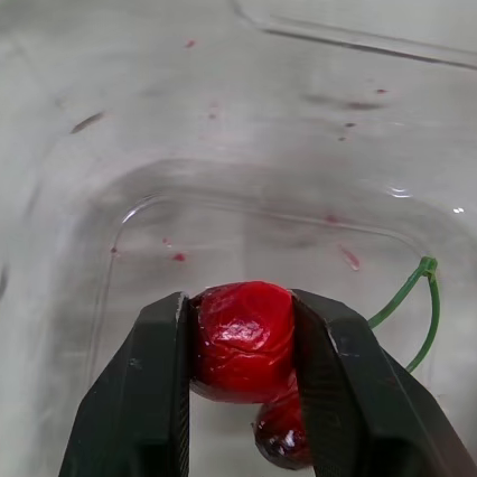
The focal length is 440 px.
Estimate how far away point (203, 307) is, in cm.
8.9
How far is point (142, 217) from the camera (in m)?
0.13
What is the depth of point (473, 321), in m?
0.13
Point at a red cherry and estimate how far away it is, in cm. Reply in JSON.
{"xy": [244, 324], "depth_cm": 8.5}
